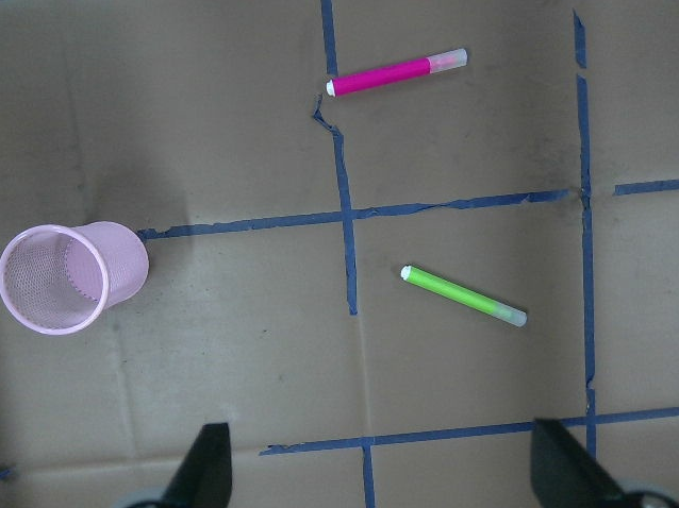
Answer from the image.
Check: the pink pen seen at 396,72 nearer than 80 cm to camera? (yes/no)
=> yes
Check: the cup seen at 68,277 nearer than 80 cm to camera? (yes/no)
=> yes
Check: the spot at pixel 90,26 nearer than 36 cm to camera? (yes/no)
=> no
